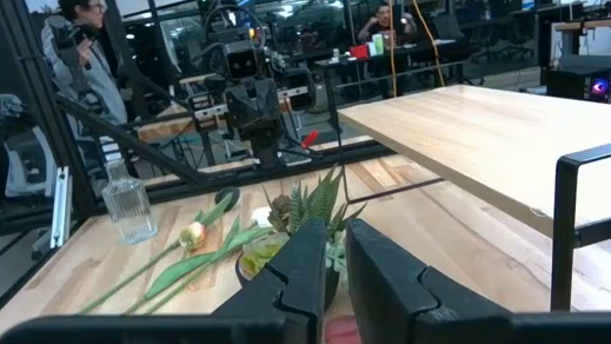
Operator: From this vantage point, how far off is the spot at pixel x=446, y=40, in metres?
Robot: 3.961 m from the camera.
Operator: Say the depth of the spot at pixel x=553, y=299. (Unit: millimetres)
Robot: 191 mm.
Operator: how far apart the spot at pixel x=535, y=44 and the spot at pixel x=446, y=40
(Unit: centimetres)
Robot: Best guess: 85.0 cm.
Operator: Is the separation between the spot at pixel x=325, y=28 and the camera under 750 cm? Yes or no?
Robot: Yes
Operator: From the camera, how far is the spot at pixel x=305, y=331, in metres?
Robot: 0.052 m or so.
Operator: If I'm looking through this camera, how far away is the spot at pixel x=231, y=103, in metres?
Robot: 0.537 m from the camera.
